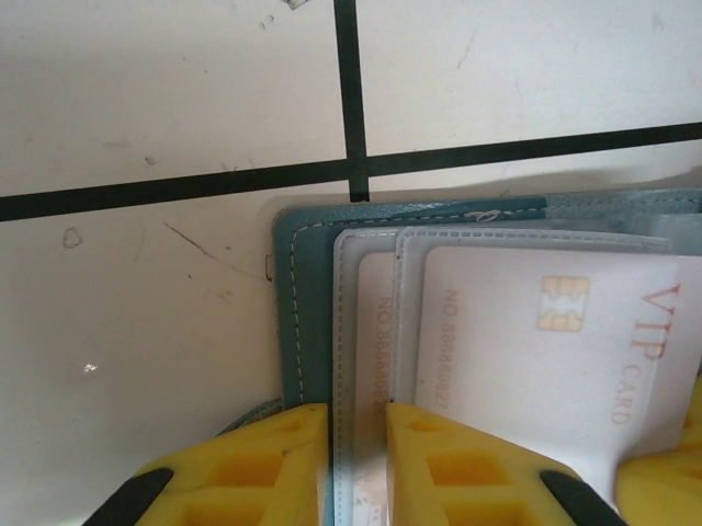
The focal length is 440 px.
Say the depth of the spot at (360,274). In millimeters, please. 85 mm
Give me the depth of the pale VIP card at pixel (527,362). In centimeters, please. 8.9 cm
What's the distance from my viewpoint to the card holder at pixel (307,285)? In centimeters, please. 8.5 cm
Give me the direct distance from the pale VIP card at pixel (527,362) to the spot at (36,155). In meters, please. 0.097 m
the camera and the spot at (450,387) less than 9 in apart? Yes
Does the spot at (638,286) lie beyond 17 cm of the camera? No
